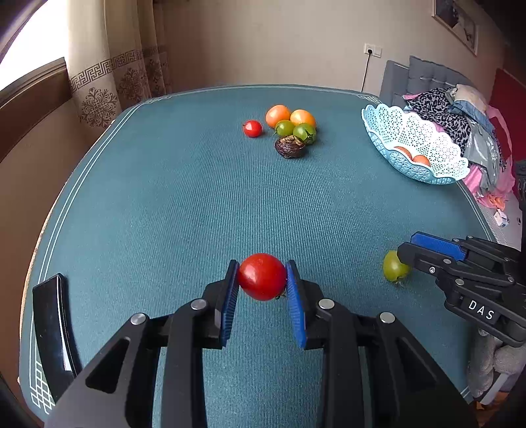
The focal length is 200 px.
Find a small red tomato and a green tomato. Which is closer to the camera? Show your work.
Small red tomato: pixel (262, 275), depth ≈ 10.6 cm
Green tomato: pixel (304, 131), depth ≈ 26.4 cm
Compare the depths: 10.6 < 26.4
Answer: small red tomato
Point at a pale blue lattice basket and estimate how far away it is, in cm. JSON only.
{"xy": [390, 126], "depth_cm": 31.2}
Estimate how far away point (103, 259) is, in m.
0.163
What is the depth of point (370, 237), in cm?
19.1
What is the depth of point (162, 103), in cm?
40.9
